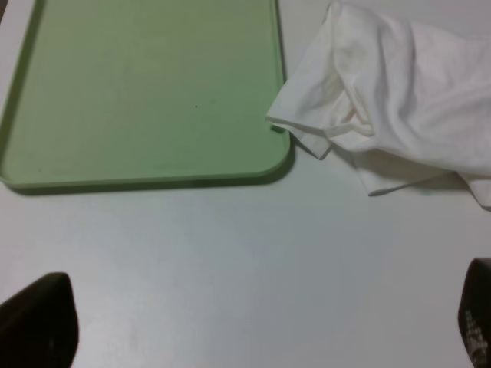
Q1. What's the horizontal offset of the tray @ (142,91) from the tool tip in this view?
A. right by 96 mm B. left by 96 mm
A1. B

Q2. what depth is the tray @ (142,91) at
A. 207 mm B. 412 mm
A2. B

